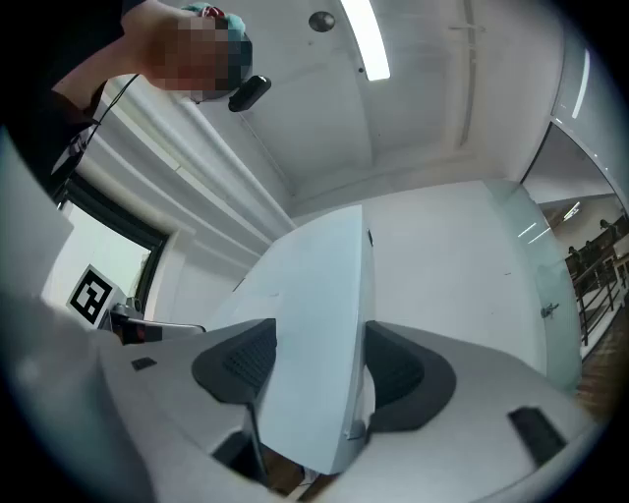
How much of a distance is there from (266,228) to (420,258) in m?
1.295

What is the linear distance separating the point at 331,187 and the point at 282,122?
104.7cm

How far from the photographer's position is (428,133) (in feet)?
4.823

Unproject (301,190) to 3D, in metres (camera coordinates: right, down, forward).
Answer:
(-0.227, -0.901, 2.159)

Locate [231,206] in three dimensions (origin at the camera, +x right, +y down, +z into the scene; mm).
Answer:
(-609, -307, 963)

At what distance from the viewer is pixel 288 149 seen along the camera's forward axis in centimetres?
176.3

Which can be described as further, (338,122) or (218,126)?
(338,122)

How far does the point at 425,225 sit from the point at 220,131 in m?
2.155

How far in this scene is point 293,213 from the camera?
79.26 inches

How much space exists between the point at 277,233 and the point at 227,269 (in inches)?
20.75

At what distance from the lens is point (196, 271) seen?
83.1 centimetres

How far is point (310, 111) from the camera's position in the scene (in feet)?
4.449

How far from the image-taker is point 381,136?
5.394 ft

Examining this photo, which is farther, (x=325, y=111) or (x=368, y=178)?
(x=368, y=178)

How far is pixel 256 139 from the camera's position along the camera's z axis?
1.583 meters

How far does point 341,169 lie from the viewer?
6.711 feet

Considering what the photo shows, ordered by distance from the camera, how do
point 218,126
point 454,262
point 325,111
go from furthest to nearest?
point 325,111, point 218,126, point 454,262

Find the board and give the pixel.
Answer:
(314,286)
